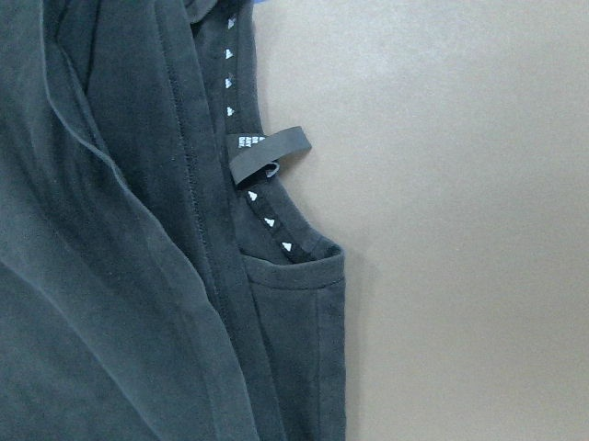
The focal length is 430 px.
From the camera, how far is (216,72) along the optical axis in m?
0.282

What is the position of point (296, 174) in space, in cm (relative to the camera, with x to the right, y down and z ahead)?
(0.1, -2.8, 26.7)

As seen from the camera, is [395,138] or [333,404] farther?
[395,138]

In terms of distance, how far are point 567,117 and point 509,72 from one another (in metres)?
0.043

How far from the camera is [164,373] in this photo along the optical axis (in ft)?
0.798

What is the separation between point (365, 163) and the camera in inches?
10.30

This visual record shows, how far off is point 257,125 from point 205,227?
73 millimetres

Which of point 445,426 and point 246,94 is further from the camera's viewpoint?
point 246,94

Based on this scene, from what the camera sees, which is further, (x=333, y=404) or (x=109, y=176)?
(x=109, y=176)

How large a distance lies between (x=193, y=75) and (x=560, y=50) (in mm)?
226

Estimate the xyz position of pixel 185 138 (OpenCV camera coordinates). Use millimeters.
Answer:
(-70, -52, 272)

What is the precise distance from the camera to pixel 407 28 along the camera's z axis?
26.9 centimetres

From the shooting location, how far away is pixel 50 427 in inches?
10.19

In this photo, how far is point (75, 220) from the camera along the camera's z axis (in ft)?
0.905

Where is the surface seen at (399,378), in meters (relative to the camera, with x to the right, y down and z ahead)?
(0.060, 0.092, 0.243)

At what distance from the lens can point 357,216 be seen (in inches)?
10.17

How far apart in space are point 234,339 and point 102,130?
16.1 cm

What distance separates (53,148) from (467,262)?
271 millimetres

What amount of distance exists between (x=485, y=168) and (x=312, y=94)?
4.53 inches

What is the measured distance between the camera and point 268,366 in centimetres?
24.9

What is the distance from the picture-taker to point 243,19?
28.2 cm
